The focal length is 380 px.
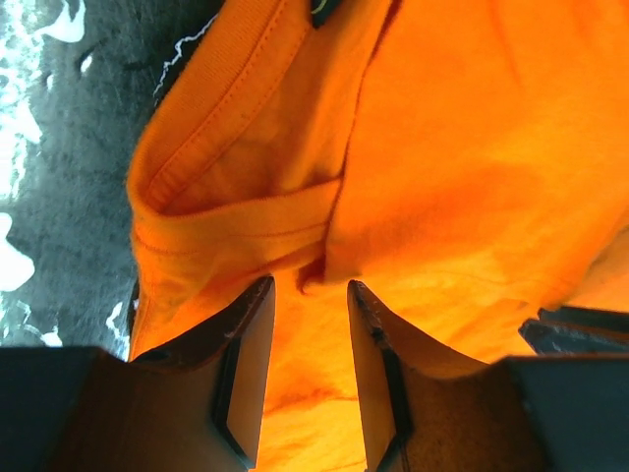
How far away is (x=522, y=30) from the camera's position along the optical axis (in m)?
0.12

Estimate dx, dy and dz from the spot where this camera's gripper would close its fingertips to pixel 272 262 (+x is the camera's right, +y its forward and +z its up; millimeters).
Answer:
(-15, -1, 11)

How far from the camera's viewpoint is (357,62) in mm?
109

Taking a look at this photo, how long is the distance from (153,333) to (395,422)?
10.9 cm

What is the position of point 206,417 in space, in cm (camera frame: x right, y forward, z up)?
(-1.7, 6.0, -2.8)

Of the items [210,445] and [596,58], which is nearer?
[210,445]

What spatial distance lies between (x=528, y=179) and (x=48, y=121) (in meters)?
0.17

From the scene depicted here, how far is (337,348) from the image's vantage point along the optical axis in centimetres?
20.0

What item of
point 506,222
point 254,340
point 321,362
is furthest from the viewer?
point 321,362

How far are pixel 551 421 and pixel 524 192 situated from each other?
0.501 feet

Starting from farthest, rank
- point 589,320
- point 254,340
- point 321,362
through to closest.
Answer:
1. point 589,320
2. point 321,362
3. point 254,340

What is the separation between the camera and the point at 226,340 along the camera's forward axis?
0.09 metres

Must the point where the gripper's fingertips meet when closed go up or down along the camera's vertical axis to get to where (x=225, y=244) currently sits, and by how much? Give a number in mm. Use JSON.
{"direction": "up", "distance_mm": 18}

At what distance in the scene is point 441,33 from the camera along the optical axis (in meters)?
0.12

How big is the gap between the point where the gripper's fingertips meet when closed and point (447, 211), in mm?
63

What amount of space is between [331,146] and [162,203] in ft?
0.18

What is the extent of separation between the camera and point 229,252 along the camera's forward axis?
0.13m

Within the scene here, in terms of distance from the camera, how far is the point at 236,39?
98 millimetres

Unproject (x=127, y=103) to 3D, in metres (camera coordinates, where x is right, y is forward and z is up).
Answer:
(-0.052, 0.104, 0.037)

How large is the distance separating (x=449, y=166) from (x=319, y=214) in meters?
0.05

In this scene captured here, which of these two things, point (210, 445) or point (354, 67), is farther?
point (354, 67)

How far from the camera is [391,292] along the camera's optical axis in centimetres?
18.5

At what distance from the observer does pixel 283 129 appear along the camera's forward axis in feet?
0.38

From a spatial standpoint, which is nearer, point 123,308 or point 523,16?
point 523,16

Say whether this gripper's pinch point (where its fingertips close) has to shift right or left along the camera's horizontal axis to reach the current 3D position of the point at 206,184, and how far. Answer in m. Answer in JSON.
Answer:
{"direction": "left", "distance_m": 0.032}

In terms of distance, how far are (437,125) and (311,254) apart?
67 millimetres

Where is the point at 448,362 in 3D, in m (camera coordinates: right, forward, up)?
(0.025, 0.072, -0.023)
